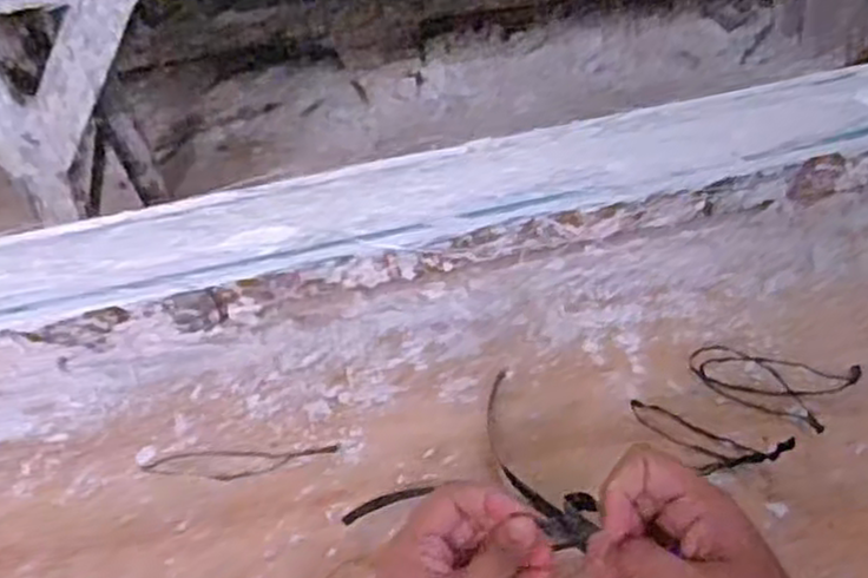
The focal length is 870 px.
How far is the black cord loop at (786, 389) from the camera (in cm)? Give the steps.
Edge pixels: (688, 364), (855, 388)
Physical size ~ 11.2 cm
Apparent size = sqrt((855 - 688)**2 + (388 - 364)**2) = 169 px
Distance = focal length * physical size / apparent size = 870 * 11.2 / 169 = 57.7 cm
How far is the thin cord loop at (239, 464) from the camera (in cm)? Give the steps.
Edge pixels: (144, 462), (336, 454)
Physical size ~ 12.5 cm
Apparent size = sqrt((336 - 144)**2 + (462 - 454)**2) = 192 px
Distance = focal length * physical size / apparent size = 870 * 12.5 / 192 = 56.6 cm
